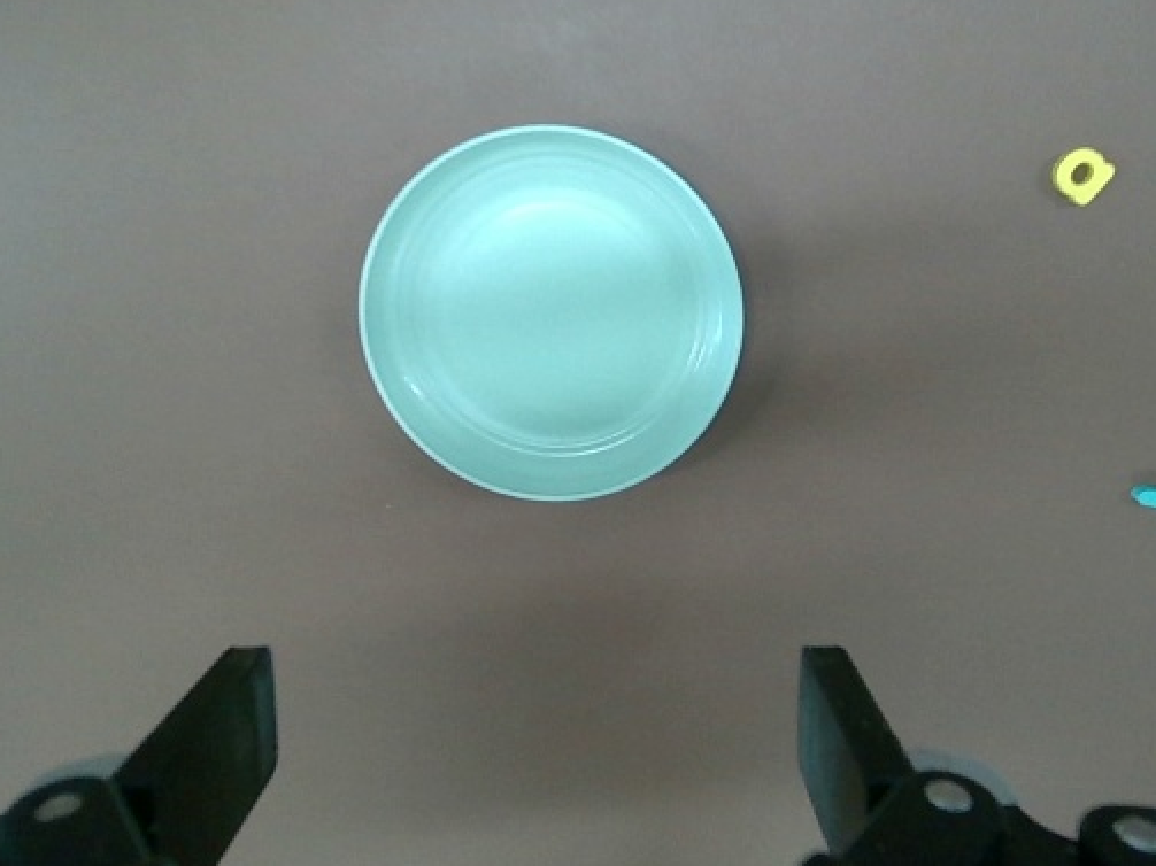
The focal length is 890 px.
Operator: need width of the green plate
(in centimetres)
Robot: 20
